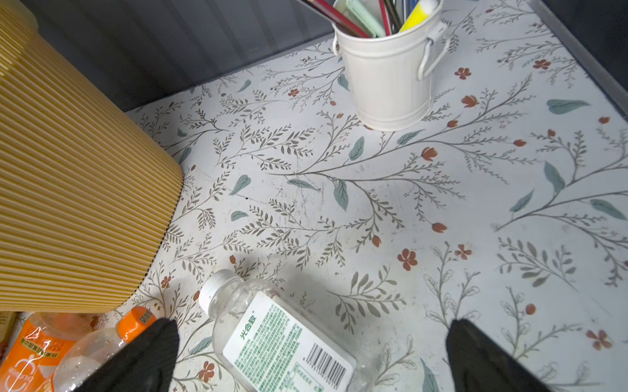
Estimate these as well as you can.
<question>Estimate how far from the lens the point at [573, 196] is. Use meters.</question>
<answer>about 0.232 meters</answer>
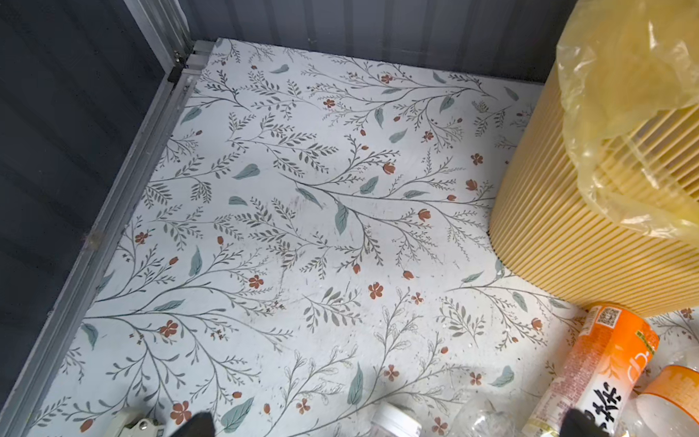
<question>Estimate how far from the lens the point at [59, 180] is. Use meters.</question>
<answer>about 0.424 meters</answer>
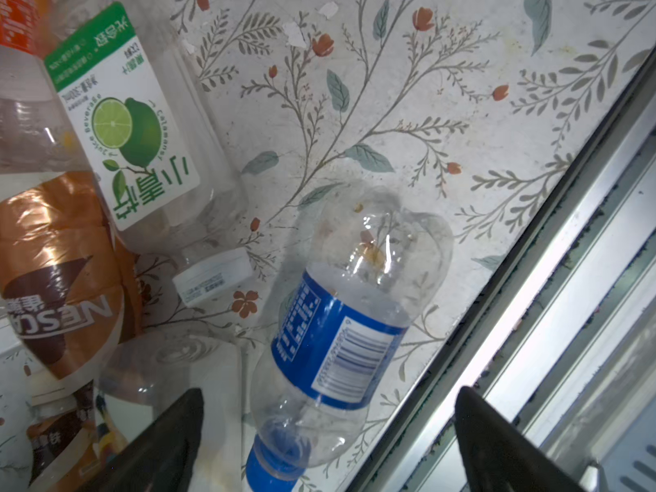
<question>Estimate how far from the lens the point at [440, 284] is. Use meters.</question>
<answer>about 0.164 meters</answer>
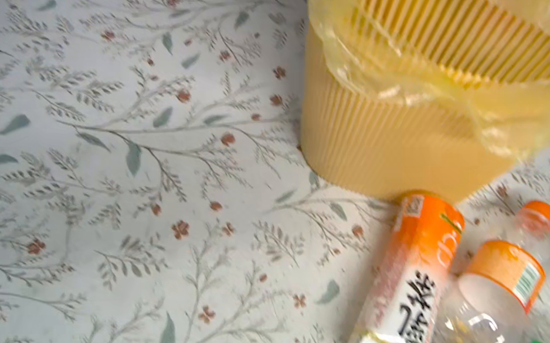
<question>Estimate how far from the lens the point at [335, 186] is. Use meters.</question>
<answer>about 0.416 meters</answer>
